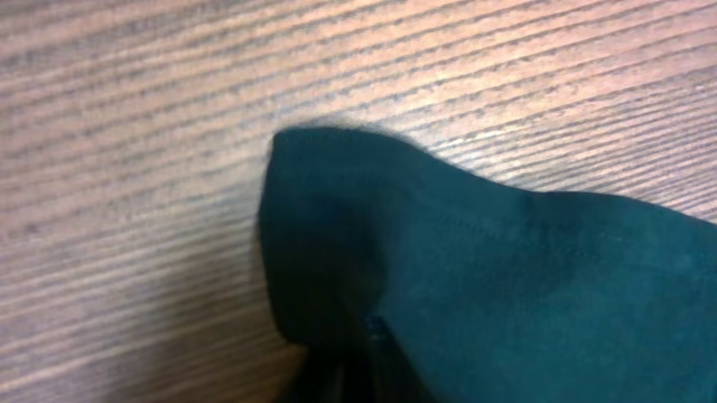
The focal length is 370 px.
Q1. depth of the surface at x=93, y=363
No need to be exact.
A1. 4 inches

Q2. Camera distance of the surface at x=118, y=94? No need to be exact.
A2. 5 inches

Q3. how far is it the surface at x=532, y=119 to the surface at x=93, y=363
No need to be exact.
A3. 6 inches

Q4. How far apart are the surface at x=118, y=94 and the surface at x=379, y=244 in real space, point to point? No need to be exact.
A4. 4 inches

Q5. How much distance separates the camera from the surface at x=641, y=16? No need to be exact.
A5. 6 inches

